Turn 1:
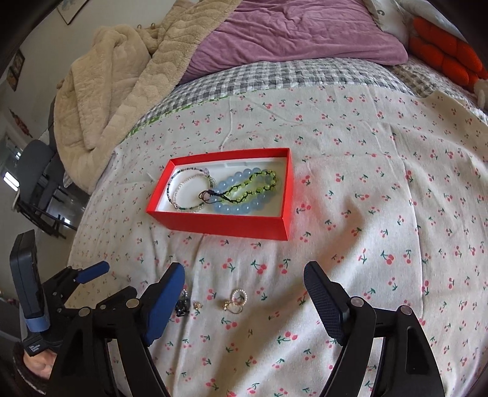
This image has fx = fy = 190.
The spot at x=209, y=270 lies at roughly 22.0cm from the camera.
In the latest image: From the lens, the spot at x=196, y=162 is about 25.9cm away.
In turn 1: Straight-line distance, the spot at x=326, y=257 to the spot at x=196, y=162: 21.1cm.
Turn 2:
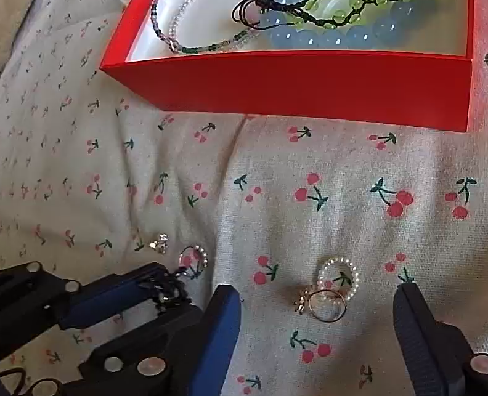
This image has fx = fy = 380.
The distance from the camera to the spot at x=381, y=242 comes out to 14.7cm.
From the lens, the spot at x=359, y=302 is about 14.8cm away.
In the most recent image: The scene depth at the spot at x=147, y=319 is 19.6cm.
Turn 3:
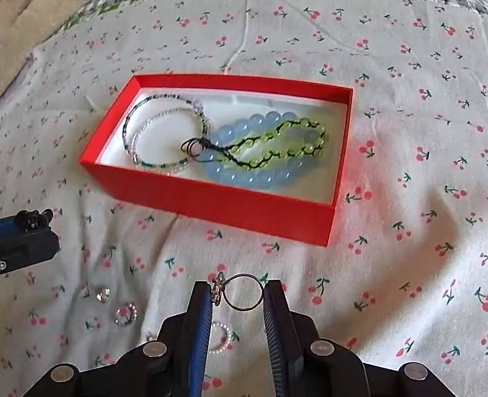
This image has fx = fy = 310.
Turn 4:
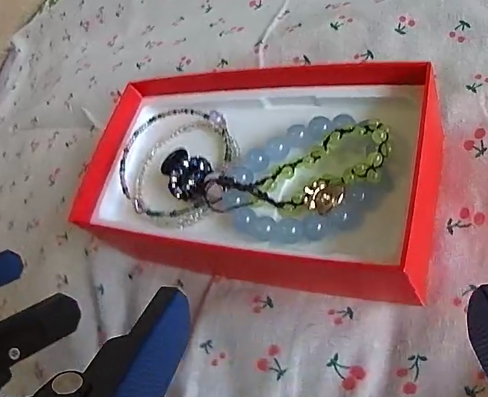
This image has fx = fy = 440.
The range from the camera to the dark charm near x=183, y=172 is 21.7cm.
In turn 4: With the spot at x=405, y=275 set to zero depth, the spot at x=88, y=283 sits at 13.2cm.
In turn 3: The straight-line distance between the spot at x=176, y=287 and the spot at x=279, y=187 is 9.6cm.
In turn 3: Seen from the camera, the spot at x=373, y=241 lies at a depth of 19.0cm.
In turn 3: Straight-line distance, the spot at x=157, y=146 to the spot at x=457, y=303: 23.5cm.
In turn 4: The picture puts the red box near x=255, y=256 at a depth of 17.5cm.
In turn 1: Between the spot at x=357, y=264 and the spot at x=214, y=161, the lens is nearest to the spot at x=357, y=264.
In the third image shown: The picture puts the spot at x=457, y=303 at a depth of 15.4cm.
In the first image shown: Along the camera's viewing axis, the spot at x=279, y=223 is 17.5cm out.
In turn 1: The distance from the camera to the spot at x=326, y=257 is 18.0cm.
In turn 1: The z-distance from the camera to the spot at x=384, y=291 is 14.3cm.
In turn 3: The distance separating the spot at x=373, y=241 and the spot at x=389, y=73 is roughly 15.4cm.
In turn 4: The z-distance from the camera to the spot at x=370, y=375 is 17.6cm.
